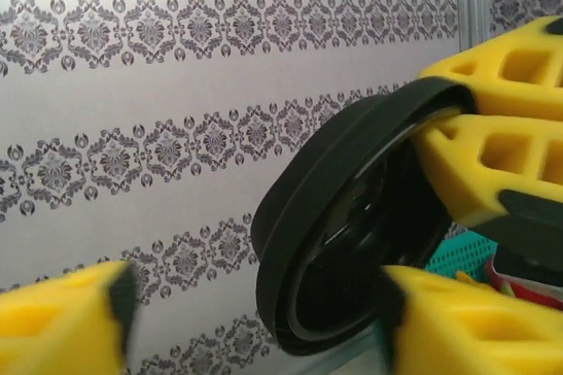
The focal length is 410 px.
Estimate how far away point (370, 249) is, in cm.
14.1
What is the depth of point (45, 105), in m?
0.40
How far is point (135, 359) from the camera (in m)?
0.46
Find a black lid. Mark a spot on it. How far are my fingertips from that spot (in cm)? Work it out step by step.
Where the fingertips would meet: pixel (257, 284), depth: about 9.4 cm
Black lid: pixel (332, 210), depth: about 9.4 cm
Forward = object depth - fingertip depth = 9.4 - 9.4 = 0.0 cm
Right of the fingertips: about 1.8 cm
Down from the fingertips: about -1.7 cm
Straight-line distance = sqrt(forward^2 + right^2 + down^2) = sqrt(0.0^2 + 1.8^2 + (-1.7)^2) = 2.5 cm
